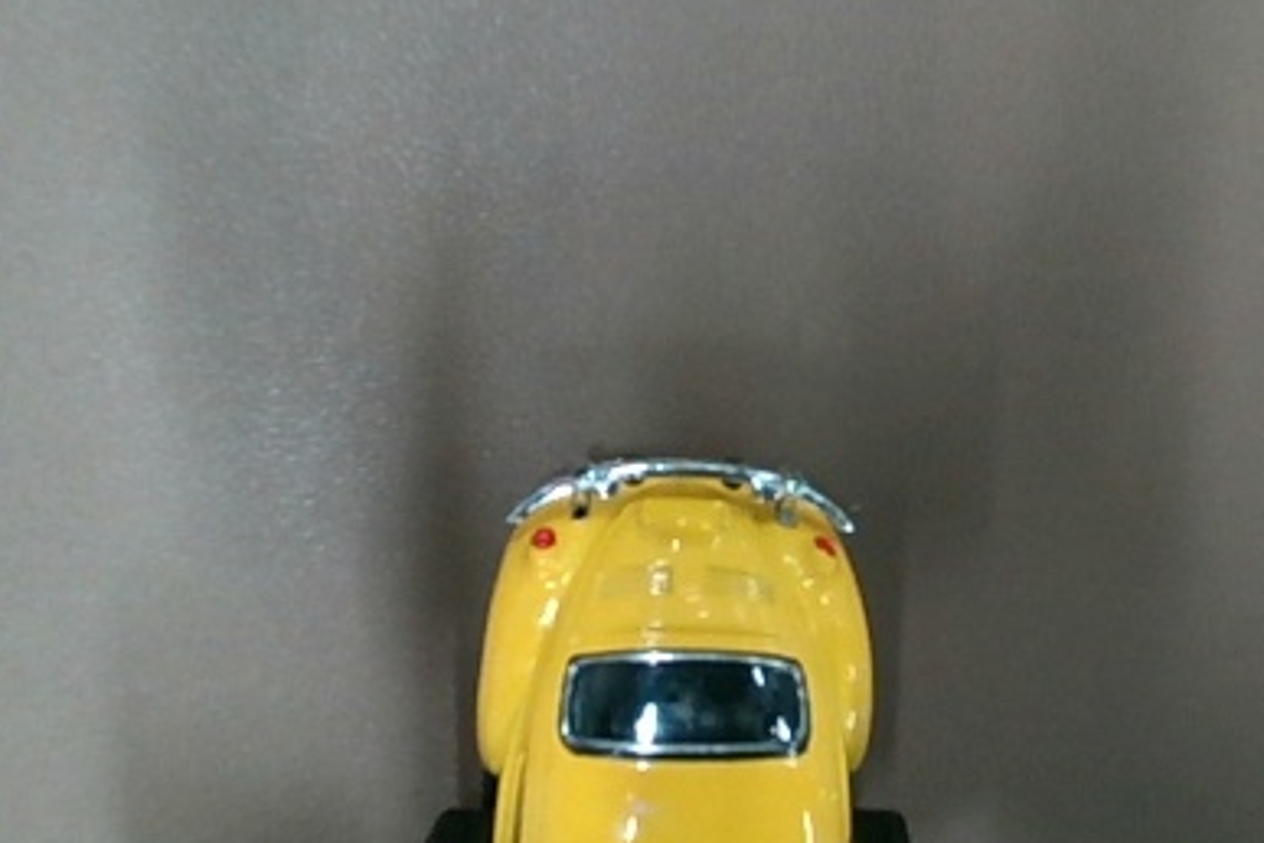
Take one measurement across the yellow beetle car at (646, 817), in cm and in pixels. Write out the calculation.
Real size ≈ 3.7 cm
Edge pixels: (497, 813), (847, 823)
Size in the image = √((847 - 497)² + (823 - 813)²) = 350 px
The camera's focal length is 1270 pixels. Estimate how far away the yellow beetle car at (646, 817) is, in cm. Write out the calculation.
Distance from the camera = focal length · real size / size in the image = 1270 · 3.7 / 350 = 13.4 cm
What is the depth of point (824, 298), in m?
0.154
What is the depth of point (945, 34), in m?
0.153
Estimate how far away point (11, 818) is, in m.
0.146
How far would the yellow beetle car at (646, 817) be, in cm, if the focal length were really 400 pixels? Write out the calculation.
Distance from the camera = focal length · real size / size in the image = 400 · 3.7 / 350 = 4.2 cm
